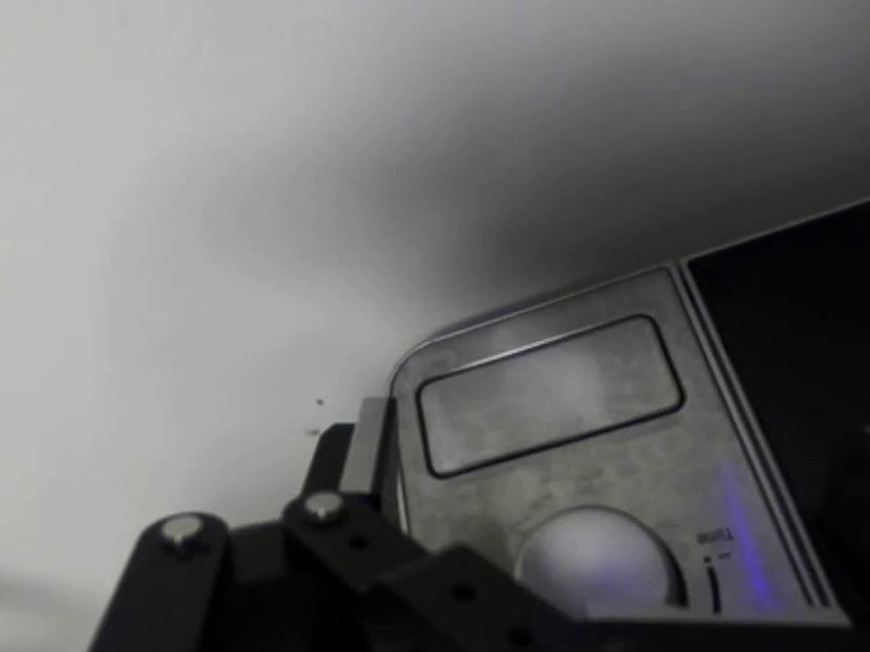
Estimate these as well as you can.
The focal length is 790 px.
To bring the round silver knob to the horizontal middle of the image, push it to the left.
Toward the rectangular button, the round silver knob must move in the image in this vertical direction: up.
